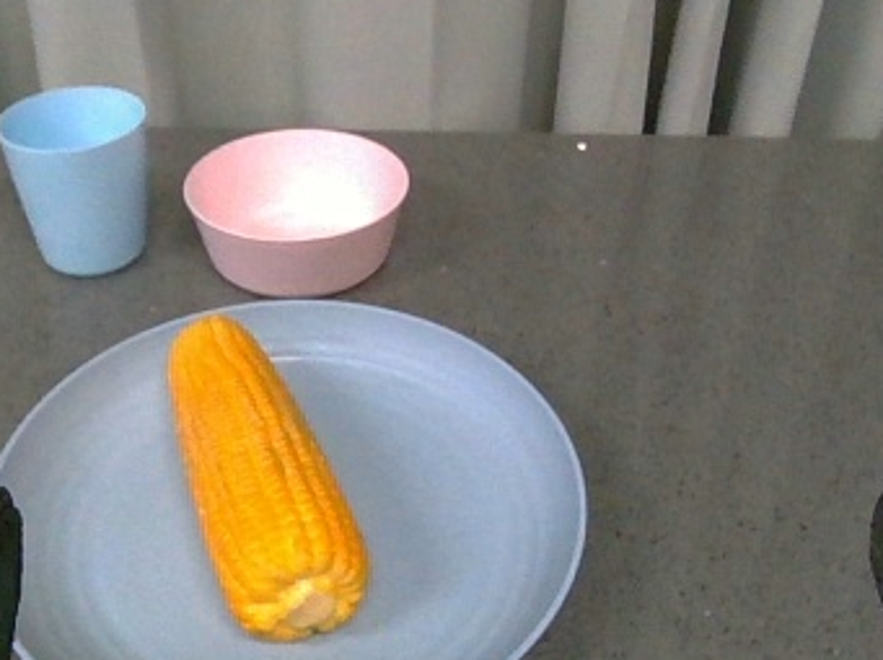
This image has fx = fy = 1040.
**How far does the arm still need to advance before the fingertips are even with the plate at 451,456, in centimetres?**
26.2

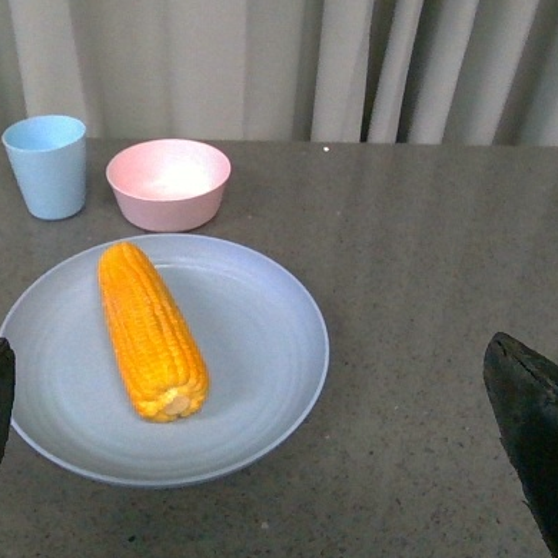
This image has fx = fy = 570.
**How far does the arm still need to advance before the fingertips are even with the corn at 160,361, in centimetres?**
18.3

